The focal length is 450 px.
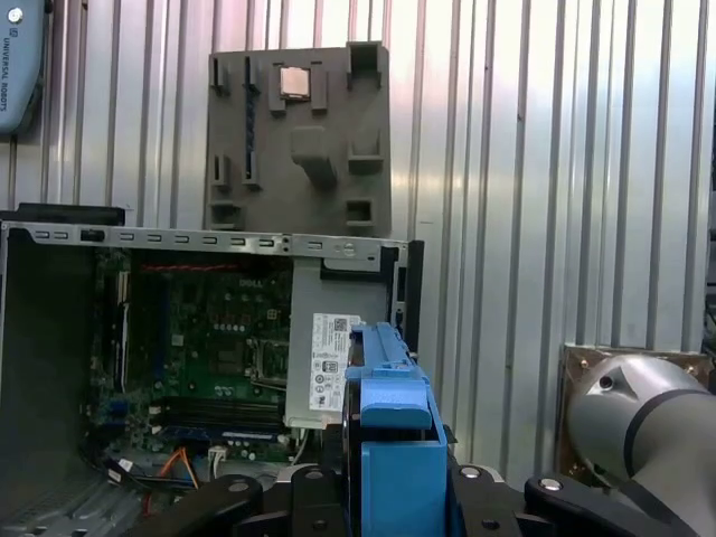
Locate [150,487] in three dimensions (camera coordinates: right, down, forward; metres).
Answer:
(-0.206, 0.215, 0.443)

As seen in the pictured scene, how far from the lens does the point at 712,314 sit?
0.559 meters

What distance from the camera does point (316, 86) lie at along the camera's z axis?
0.499 meters

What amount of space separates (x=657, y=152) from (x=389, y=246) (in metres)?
0.378

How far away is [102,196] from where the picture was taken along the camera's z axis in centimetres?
52.2

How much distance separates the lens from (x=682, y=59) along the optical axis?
19.84 inches

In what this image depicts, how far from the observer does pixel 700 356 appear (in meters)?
0.493

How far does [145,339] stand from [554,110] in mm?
520

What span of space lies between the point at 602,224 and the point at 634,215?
0.127ft

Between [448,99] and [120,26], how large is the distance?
397 mm

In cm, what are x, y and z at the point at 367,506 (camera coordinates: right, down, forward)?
(0.3, 5.8, 11.0)

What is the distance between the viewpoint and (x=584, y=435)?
0.470 meters

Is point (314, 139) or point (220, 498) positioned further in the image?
point (314, 139)

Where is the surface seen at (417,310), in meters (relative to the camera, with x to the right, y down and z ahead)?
(0.048, 0.028, 0.342)

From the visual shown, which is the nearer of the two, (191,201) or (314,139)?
(314,139)

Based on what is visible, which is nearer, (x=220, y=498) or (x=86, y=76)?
(x=220, y=498)

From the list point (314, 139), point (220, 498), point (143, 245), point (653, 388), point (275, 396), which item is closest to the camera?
point (220, 498)

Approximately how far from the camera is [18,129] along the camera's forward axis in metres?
0.499

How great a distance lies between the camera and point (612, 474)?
456 mm

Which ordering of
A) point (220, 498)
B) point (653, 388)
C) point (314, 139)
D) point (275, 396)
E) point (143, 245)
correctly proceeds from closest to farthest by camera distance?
point (220, 498) < point (143, 245) < point (314, 139) < point (653, 388) < point (275, 396)

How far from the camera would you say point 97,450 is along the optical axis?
1.521 feet

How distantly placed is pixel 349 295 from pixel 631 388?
1.010 feet

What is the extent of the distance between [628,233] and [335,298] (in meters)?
0.369
